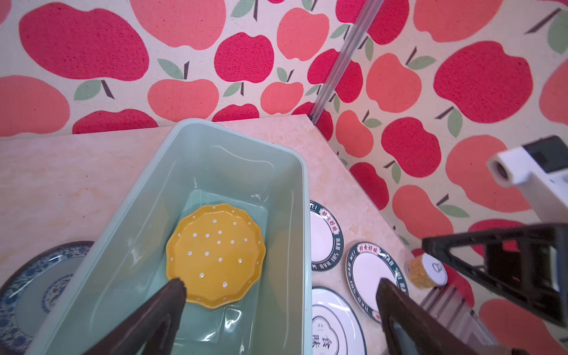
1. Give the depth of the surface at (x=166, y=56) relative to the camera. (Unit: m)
0.474
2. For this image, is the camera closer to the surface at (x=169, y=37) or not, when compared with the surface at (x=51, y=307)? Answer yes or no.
No.
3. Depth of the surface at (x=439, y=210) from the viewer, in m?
0.583
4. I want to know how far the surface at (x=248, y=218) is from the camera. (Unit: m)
0.467
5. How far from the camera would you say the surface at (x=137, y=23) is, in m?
0.406
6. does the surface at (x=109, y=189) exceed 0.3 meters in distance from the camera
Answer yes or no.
Yes.
